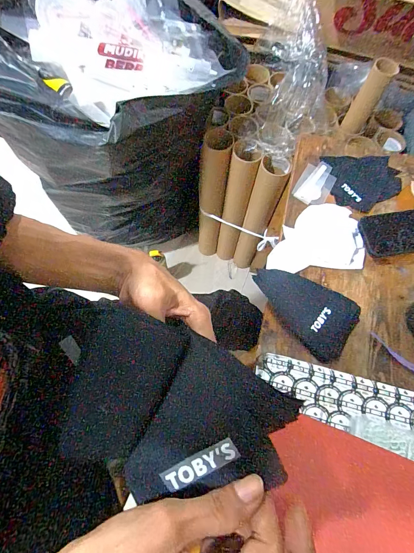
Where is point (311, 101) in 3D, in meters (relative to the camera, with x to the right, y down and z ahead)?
(0.284, -0.478, 0.788)

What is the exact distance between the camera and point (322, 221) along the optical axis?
0.542 meters

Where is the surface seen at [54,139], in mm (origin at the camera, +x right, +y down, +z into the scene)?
(-323, -290, 612)

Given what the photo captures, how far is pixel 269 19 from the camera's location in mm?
877

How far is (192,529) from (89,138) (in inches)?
25.39

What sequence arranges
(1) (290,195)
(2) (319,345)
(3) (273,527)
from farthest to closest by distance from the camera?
1. (1) (290,195)
2. (2) (319,345)
3. (3) (273,527)

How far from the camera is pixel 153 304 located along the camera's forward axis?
227mm

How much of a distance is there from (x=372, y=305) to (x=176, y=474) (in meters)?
0.466

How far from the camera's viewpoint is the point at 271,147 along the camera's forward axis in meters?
0.743

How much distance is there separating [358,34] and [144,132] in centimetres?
71.4

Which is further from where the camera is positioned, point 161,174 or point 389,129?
point 389,129

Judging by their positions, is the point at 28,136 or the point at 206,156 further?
the point at 206,156

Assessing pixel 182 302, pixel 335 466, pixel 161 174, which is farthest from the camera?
pixel 161 174

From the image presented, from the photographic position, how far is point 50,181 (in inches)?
29.27

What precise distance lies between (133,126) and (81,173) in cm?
20.3

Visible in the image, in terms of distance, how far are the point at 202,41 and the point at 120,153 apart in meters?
0.450

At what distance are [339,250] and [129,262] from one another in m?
0.410

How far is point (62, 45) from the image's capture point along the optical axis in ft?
2.119

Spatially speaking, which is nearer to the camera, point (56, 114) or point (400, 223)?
point (400, 223)

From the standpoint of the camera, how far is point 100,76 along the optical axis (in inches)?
25.36

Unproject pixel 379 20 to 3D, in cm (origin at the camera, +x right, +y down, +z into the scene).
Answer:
(45.1, -66.8, 75.4)

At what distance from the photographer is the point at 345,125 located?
0.838 metres

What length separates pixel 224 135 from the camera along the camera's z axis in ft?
2.562
